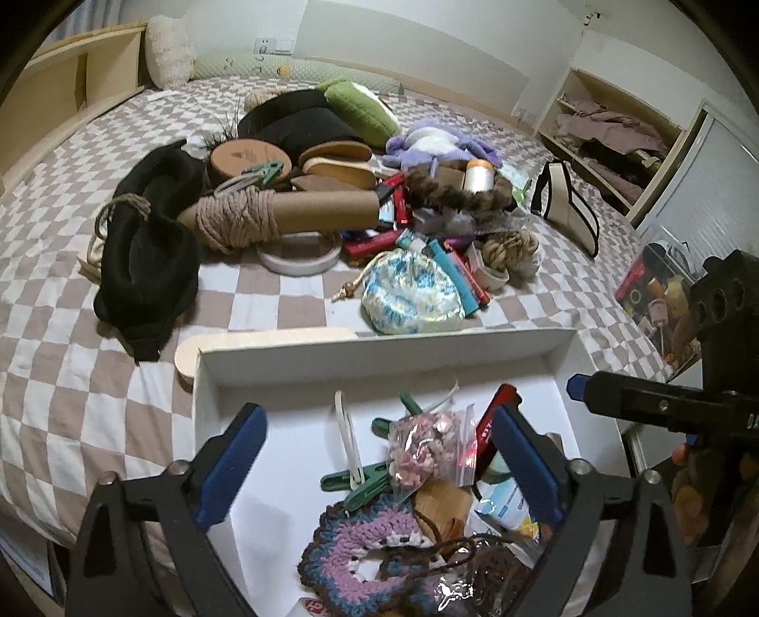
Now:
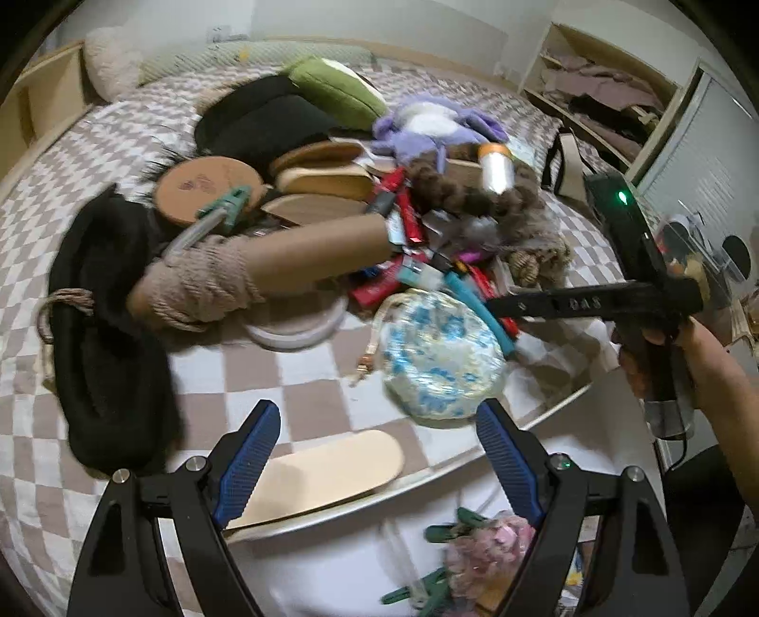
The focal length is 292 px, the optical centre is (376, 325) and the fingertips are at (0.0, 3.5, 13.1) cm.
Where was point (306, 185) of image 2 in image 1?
[325, 171]
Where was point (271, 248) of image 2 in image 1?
[293, 200]
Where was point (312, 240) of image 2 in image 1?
[325, 199]
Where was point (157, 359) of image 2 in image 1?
[191, 250]
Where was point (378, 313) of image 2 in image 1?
[364, 265]
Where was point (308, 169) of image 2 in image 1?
[327, 159]
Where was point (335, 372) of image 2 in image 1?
[321, 294]
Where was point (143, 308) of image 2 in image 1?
[190, 222]
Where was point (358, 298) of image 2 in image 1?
[350, 250]
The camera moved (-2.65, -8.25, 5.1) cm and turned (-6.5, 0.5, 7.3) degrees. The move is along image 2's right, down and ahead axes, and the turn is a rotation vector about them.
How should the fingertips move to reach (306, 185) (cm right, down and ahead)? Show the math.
In image 1: (325, 171)
Lens distortion: too large to triangulate
Estimated depth ~ 23.0 cm
Right of the camera ~ -6.2 cm
Down from the camera ~ -12.2 cm
Offset = (right, down, depth) - fingertips = (-6.2, -12.2, 23.0) - (0.0, 3.5, 13.1) = (-6.2, -15.7, 9.9) cm
Would the fingertips close on that exact spot? no
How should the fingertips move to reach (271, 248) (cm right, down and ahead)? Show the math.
In image 1: (293, 200)
Lens distortion: too large to triangulate
Estimated depth ~ 18.2 cm
Right of the camera ~ -7.1 cm
Down from the camera ~ -5.2 cm
Offset = (right, down, depth) - fingertips = (-7.1, -5.2, 18.2) - (0.0, 3.5, 13.1) = (-7.1, -8.7, 5.1) cm
Would the fingertips close on that exact spot? no
